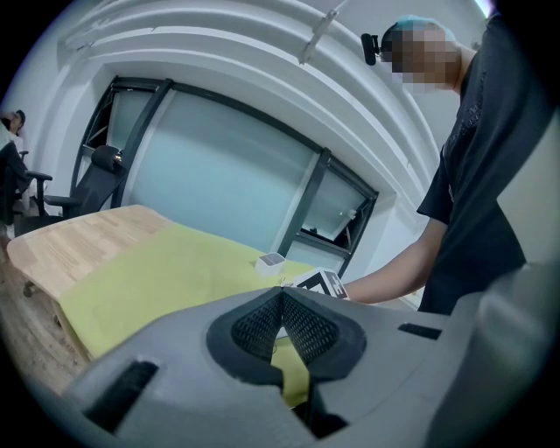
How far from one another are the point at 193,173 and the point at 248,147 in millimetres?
512

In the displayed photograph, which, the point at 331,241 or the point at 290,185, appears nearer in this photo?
the point at 290,185

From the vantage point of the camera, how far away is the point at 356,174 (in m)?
1.277

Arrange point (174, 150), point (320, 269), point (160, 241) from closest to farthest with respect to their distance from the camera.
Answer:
point (320, 269)
point (160, 241)
point (174, 150)

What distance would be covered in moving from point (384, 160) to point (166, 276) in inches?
68.27

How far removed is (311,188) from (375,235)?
91.9cm

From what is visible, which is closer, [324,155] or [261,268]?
[261,268]

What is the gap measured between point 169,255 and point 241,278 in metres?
0.284

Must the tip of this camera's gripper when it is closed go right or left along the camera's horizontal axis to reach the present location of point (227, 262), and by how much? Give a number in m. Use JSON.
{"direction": "left", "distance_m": 0.247}

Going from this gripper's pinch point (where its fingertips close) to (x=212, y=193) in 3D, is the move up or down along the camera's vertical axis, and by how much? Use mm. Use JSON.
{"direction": "up", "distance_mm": 303}

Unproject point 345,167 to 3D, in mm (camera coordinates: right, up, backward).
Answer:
(661, 572, -1222)

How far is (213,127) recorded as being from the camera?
0.905 metres

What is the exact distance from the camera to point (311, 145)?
111.9 cm

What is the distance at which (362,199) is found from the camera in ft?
5.104

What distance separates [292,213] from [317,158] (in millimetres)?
596

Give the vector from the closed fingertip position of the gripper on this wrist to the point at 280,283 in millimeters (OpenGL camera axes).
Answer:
(-10, -234, -479)

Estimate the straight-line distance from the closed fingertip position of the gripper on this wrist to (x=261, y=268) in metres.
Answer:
0.531

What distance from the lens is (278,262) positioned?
67.8cm

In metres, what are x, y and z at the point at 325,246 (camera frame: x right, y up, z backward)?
(0.498, -0.263, -1.433)

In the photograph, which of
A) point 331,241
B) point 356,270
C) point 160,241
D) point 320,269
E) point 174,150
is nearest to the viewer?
point 320,269

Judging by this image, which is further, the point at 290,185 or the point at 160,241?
the point at 290,185

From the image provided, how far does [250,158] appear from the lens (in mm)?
1058

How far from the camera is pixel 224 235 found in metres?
1.150

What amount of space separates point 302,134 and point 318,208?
30.52 inches

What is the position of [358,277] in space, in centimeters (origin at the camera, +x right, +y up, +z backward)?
(87.4, -62.0, -130.5)

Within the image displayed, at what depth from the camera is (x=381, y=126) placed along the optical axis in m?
0.762

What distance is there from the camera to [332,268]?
5.241ft
